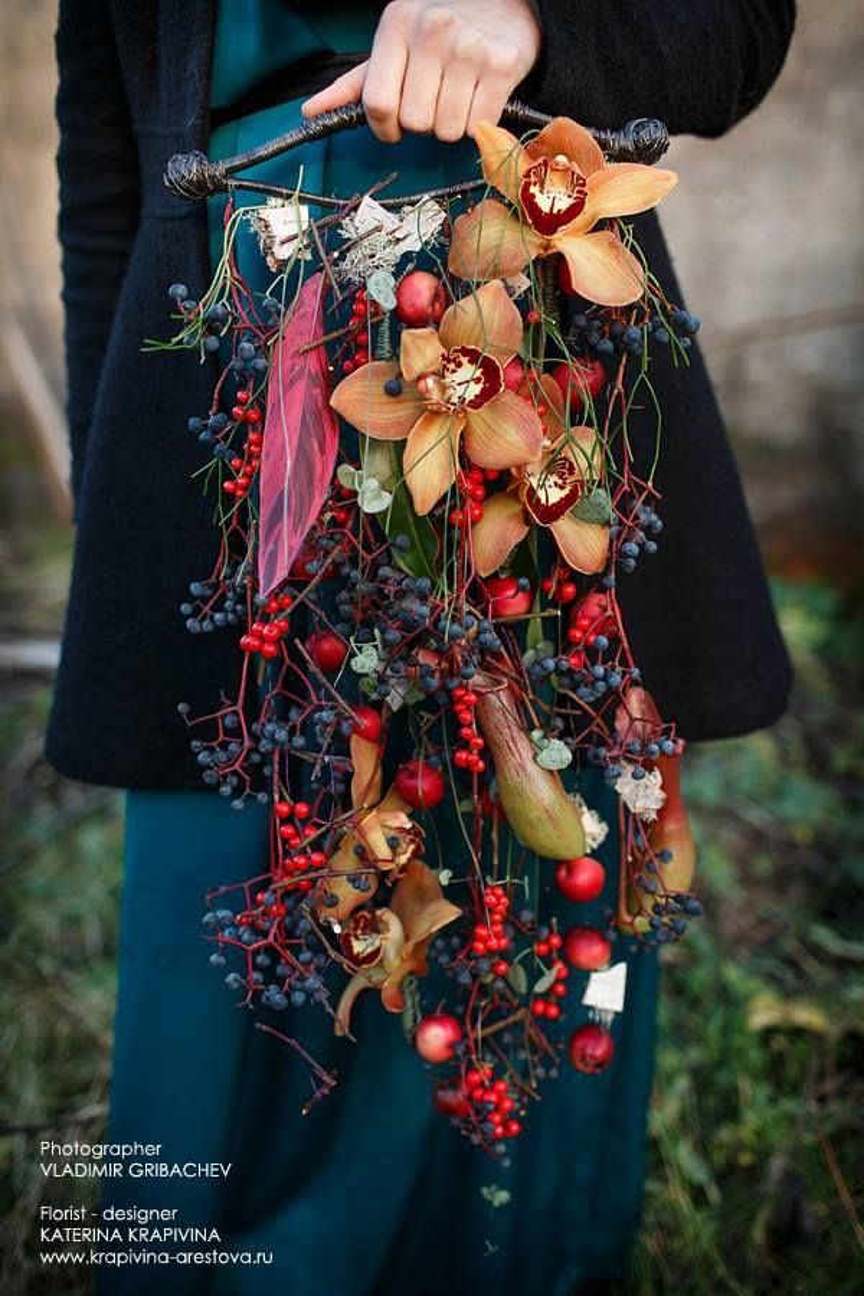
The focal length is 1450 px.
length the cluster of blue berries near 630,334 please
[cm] 7.4 cm
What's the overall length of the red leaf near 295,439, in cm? 16.7 cm
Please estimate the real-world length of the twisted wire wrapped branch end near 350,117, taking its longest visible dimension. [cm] 27.8 cm
